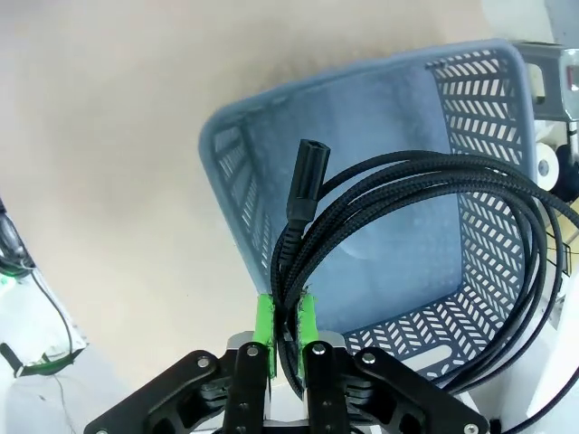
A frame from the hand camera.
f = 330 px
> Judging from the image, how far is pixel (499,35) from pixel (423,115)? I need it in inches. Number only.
45.2
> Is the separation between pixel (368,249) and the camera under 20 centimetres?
No
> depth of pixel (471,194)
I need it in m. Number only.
0.302
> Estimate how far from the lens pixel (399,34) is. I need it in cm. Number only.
26.4
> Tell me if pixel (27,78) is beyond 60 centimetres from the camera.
No
